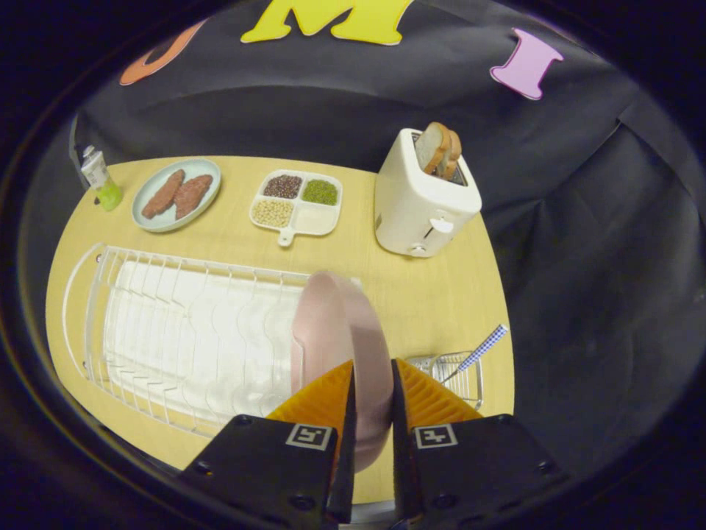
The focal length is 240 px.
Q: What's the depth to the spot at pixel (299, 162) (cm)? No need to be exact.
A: Close to 52cm.
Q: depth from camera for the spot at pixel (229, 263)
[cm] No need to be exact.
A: 35cm from the camera.
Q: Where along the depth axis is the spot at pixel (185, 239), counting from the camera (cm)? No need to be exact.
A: The spot at pixel (185, 239) sits about 35cm away.
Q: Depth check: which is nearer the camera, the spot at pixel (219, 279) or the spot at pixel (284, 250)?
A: It looks like the spot at pixel (219, 279) is nearer.
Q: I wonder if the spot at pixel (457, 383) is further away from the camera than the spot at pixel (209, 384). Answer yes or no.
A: Yes
